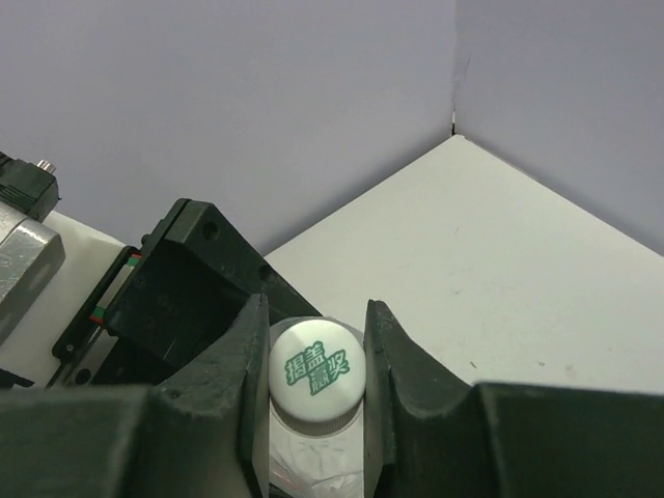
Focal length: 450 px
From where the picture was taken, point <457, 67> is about 34 inches away.
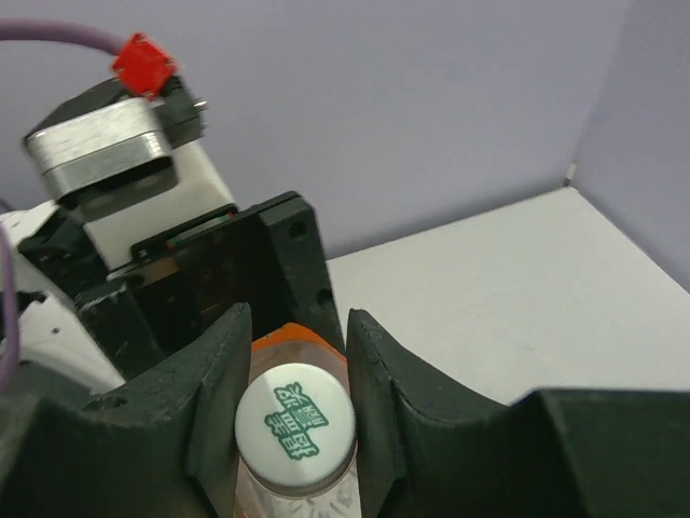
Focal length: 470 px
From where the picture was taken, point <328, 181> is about 30 inches away.
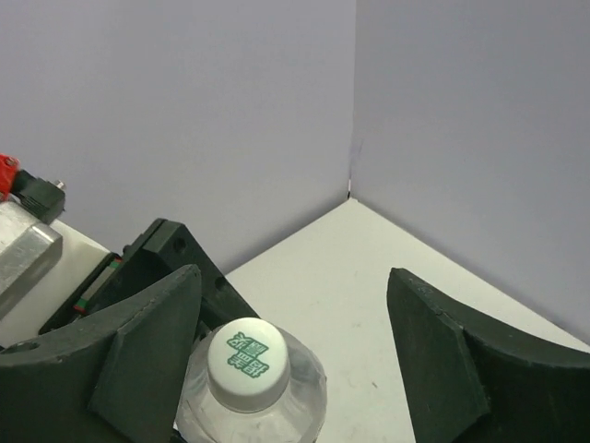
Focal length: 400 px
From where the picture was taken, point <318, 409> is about 7 inches away.
